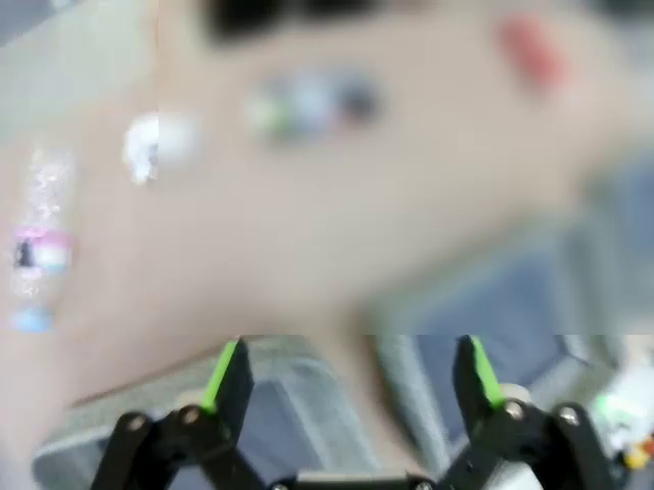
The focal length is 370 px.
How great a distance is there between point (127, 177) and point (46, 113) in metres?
0.129

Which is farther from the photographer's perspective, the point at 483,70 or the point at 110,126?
the point at 483,70

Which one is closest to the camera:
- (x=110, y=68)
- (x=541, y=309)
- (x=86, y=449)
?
(x=86, y=449)

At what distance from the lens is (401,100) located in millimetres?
370

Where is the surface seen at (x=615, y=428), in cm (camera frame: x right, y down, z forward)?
(63.4, 39.5, 57.1)

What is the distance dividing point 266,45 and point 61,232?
276 mm

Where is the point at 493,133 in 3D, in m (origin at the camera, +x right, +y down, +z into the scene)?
(0.194, -0.139, 0.396)

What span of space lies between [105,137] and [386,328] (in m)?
0.315

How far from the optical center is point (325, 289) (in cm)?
34.0

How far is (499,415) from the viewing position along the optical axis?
88 mm

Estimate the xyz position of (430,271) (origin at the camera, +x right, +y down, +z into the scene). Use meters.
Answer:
(0.102, 0.021, 0.365)

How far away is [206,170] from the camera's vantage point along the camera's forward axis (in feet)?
1.052

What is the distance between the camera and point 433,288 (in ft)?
1.166

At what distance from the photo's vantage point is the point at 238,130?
1.079 ft

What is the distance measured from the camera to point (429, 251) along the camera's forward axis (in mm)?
366

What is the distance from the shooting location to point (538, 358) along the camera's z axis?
1.279 ft

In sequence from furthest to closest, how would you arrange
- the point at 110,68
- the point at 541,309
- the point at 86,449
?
the point at 541,309 > the point at 110,68 > the point at 86,449

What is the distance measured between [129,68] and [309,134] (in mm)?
201

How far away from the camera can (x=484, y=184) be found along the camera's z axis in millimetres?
387

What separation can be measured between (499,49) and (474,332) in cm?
37.0

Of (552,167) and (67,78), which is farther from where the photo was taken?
(552,167)

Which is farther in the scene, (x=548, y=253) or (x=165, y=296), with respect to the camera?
(x=548, y=253)
